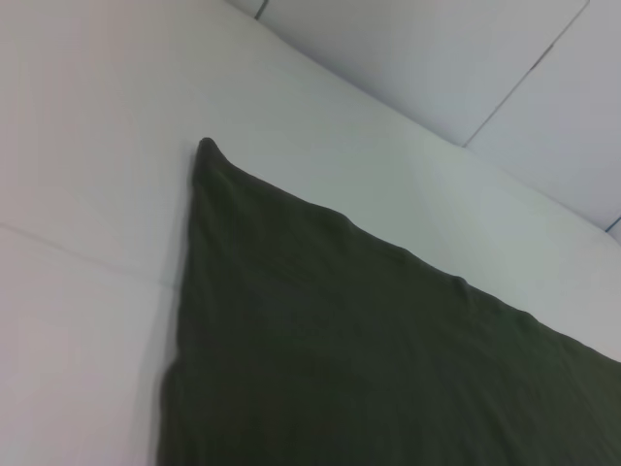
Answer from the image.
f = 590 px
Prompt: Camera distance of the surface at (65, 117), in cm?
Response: about 38.4 cm

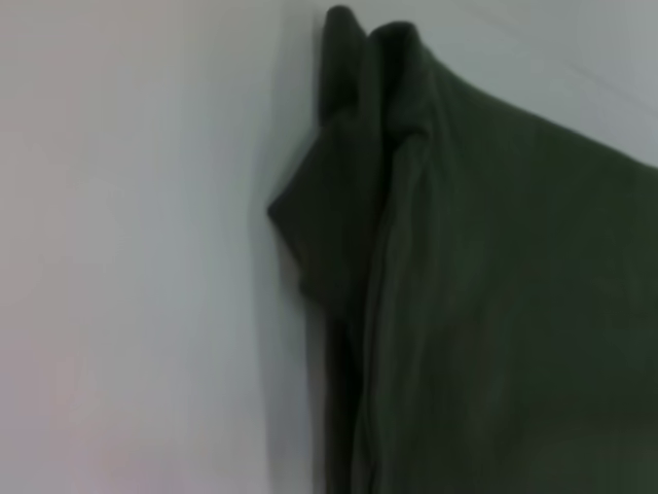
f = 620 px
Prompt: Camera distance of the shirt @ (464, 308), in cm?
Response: about 29.6 cm

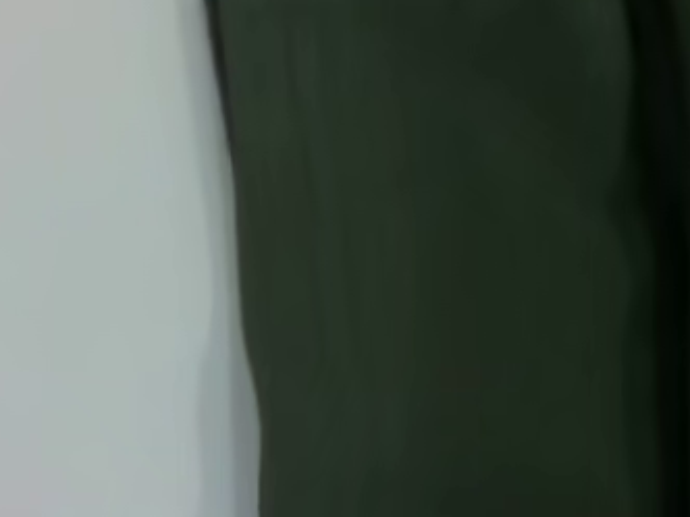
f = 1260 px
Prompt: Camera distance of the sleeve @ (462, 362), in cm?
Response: about 21.4 cm

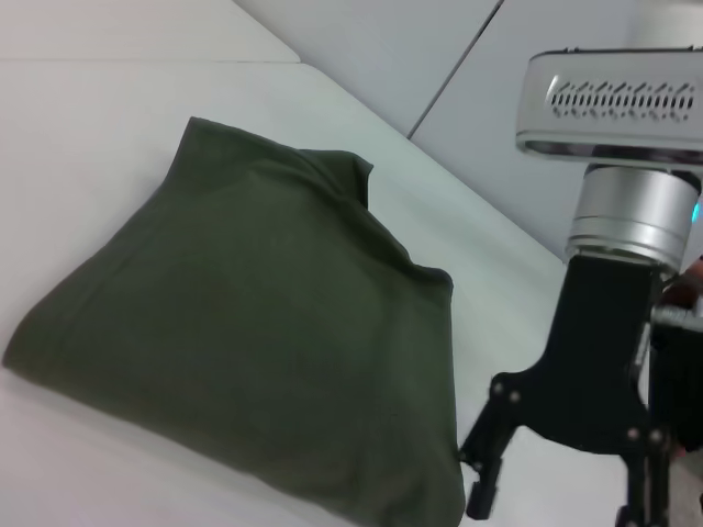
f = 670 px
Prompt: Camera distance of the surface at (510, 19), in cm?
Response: about 82.9 cm

